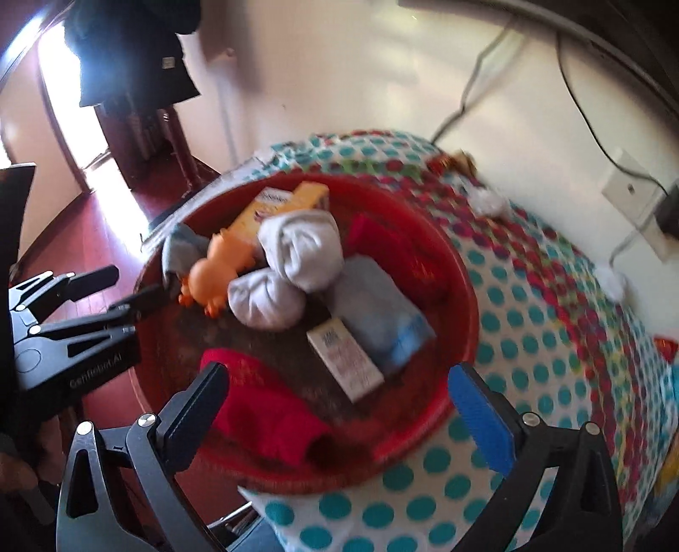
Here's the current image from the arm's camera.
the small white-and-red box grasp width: 2.9 cm
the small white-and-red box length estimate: 6.4 cm
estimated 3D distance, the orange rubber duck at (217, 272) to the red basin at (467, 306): 22.1 cm
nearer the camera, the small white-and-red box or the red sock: the red sock
